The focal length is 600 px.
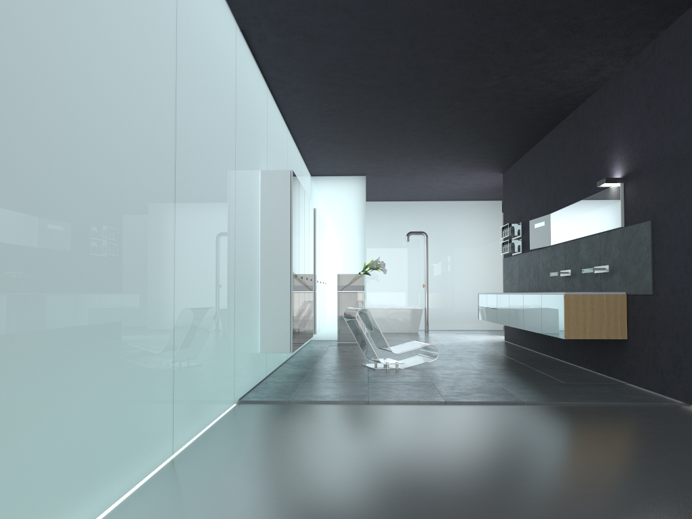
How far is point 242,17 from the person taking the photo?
5.89 m

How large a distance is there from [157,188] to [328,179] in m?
10.2

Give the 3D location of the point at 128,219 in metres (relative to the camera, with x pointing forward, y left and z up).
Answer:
(3.26, 1.19, 0.29)

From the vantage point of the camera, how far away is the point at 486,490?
3322mm

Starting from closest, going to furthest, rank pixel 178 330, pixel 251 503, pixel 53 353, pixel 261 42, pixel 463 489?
pixel 53 353 → pixel 251 503 → pixel 463 489 → pixel 178 330 → pixel 261 42

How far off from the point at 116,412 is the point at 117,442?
16cm

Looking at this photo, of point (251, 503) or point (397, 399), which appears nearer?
point (251, 503)

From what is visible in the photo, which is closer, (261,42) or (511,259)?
(261,42)

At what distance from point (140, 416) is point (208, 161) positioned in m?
2.28

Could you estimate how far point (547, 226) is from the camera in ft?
33.2

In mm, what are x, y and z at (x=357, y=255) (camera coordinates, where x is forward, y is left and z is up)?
(13687, -270, 383)

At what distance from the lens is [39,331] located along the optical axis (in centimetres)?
238

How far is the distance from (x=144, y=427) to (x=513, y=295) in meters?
7.21

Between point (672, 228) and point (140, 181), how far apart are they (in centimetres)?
518

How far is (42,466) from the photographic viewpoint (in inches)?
94.6

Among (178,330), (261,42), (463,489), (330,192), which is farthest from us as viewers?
(330,192)

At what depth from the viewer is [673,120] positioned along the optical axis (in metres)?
6.03

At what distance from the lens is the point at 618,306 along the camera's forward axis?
280 inches

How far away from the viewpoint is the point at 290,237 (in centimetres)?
724

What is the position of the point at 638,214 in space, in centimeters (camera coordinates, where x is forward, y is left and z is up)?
(680, -332, 66)

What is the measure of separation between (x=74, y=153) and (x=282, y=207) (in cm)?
461

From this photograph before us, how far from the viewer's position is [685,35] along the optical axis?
19.0 feet

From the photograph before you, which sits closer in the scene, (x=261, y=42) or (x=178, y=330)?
(x=178, y=330)
